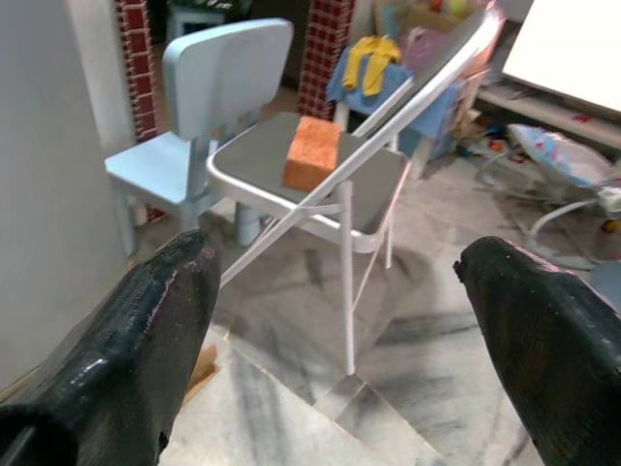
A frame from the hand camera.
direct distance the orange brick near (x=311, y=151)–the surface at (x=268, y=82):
25.9 cm
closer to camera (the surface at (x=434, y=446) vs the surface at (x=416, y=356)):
the surface at (x=434, y=446)
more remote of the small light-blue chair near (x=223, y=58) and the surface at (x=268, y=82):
the surface at (x=268, y=82)
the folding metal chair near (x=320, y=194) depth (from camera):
67.0 cm
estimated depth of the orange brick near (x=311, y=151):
77.9 cm
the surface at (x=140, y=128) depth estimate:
104.0 cm
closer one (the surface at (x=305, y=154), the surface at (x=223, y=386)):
the surface at (x=305, y=154)
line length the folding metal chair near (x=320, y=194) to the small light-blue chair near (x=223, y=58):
32.1 cm
